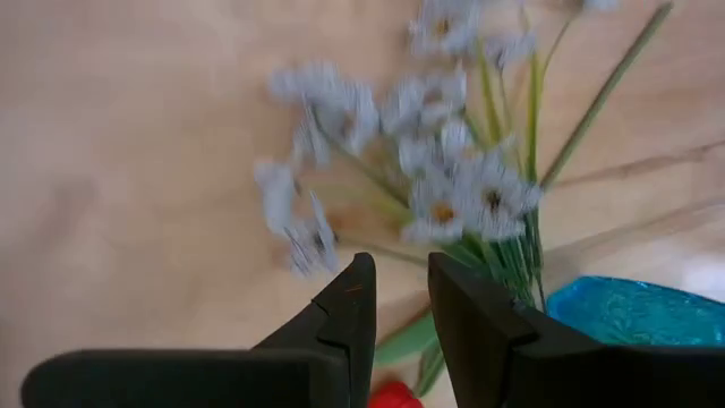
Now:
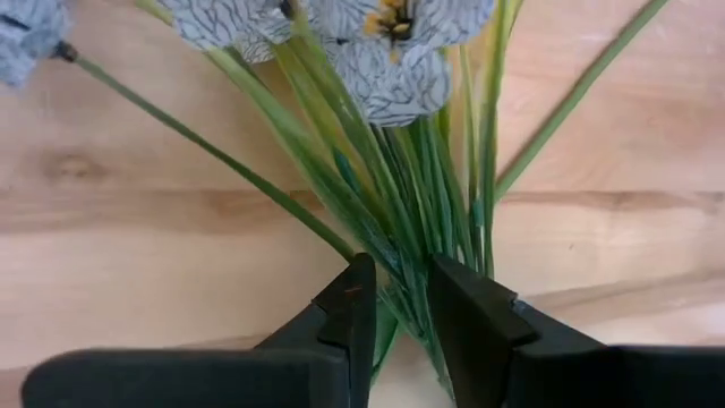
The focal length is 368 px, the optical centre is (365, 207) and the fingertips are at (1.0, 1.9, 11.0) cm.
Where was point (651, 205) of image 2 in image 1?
[651, 168]
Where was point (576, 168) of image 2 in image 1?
[595, 157]
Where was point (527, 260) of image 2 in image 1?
[565, 222]
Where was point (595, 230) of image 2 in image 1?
[611, 194]
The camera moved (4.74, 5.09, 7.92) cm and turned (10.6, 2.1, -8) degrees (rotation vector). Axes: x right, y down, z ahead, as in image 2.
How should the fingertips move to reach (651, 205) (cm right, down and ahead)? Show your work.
In image 1: (651, 168)
Lens distortion: small
Corrected for the turn = (651, 168) rotated by (-10.6, -2.1, 8) degrees = (630, 275)
Disparity in y = 275 − 205 = 70 px
Pixels from centre = 275 − 207 = 68 px
Depth = (focal length × move down − pixels from centre × move ahead) ÷ disparity = (368 × 5.09 − 68 × 7.92) ÷ 70 = (1873.12 − 538.56) ÷ 70 = 1334.56 ÷ 70 = 19.1 cm
Right of the camera ≈ 15.1 cm
Down from the camera ≈ -0.1 cm
From the fingertips = (right, down, depth) − fingertips = (15.1, -0.1, 19.1) − (1.0, 1.9, 11.0) = (14.1, -2.0, 8.1) cm
Between the fingers? no
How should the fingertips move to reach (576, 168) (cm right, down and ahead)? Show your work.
In image 1: (595, 157)
Lens distortion: small
Corrected for the turn = (595, 157) rotated by (-10.6, -2.1, 8) degrees = (577, 256)
Disparity in y = 256 − 168 = 88 px
Pixels from centre = 256 − 207 = 49 px
Depth = (focal length × move down − pixels from centre × move ahead) ÷ disparity = (368 × 5.09 − 49 × 7.92) ÷ 88 = (1873.12 − 388.08) ÷ 88 = 1485.04 ÷ 88 = 16.9 cm
Right of the camera = (x − centre x) × depth ÷ focal length = (576 − 365) × 16.9 ÷ 368 = 9.7 cm
Down from the camera = (y − centre y) × depth ÷ focal length = (168 − 207) × 16.9 ÷ 368 = -1.8 cm
From the fingertips = (right, down, depth) − fingertips = (9.7, -1.8, 16.9) − (1.0, 1.9, 11.0) = (8.7, -3.7, 5.9) cm
Between the fingers? no
